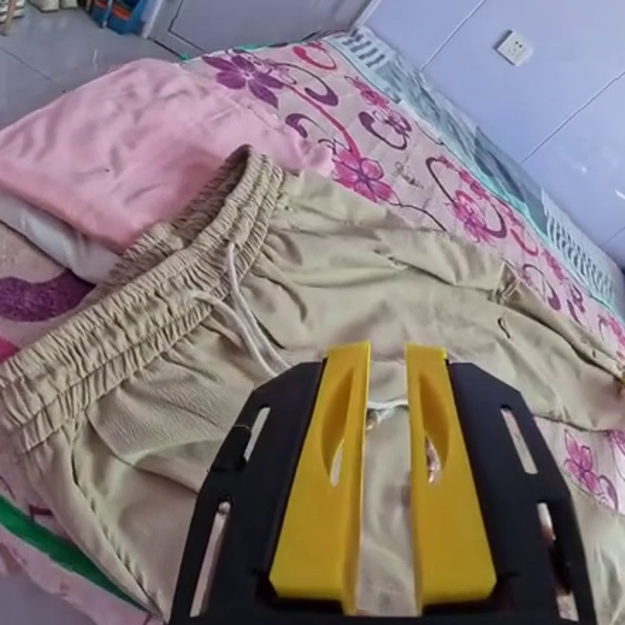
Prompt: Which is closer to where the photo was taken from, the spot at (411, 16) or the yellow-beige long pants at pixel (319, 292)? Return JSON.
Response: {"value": "yellow-beige long pants at pixel (319, 292)"}

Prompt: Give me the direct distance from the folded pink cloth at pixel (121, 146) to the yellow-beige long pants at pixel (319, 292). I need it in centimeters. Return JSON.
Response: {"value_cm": 24.2}

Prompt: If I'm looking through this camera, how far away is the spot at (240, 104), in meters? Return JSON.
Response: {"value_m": 0.492}

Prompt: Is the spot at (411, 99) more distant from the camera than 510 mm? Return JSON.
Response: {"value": true}

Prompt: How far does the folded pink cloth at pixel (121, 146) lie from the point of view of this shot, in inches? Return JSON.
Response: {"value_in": 13.9}

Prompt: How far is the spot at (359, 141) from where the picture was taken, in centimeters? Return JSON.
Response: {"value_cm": 69.4}

